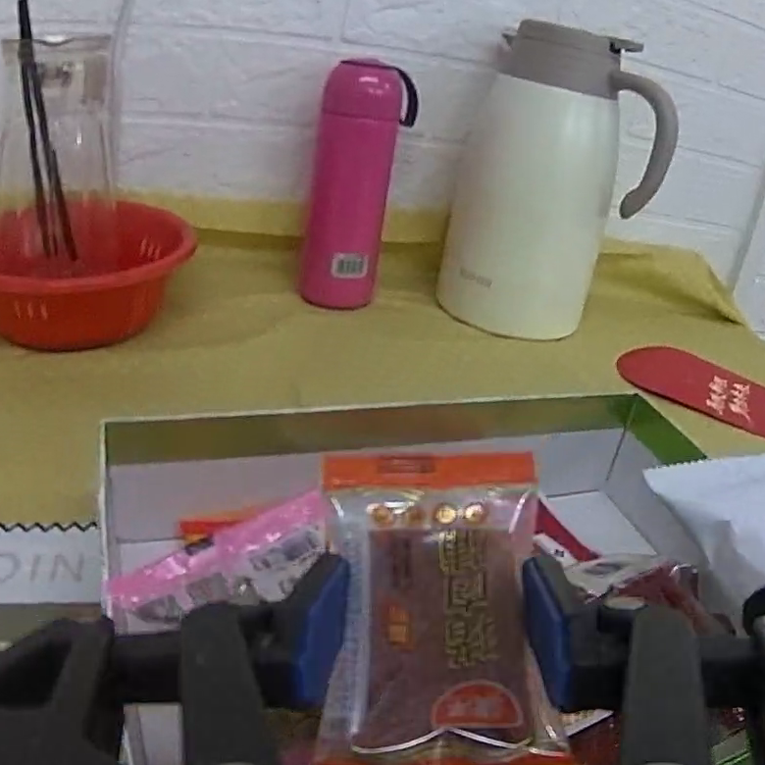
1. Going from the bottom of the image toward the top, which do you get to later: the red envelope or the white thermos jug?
The white thermos jug.
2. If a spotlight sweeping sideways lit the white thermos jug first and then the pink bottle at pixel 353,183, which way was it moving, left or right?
Left.
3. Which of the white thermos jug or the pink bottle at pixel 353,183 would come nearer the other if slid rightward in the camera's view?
The pink bottle.
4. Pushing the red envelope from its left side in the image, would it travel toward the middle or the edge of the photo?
The edge.
